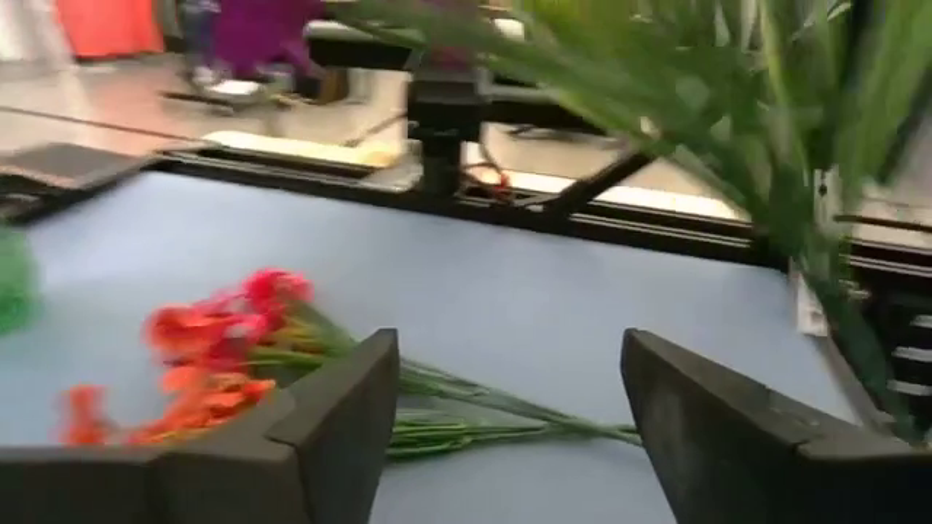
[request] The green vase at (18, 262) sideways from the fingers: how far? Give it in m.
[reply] Left by 0.330 meters.
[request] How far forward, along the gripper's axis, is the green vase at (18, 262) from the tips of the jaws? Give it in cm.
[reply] Around 21.3 centimeters.
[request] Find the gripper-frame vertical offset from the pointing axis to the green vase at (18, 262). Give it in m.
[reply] Down by 0.055 meters.
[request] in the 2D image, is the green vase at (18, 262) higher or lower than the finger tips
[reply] Higher.
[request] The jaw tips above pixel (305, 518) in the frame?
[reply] Yes.
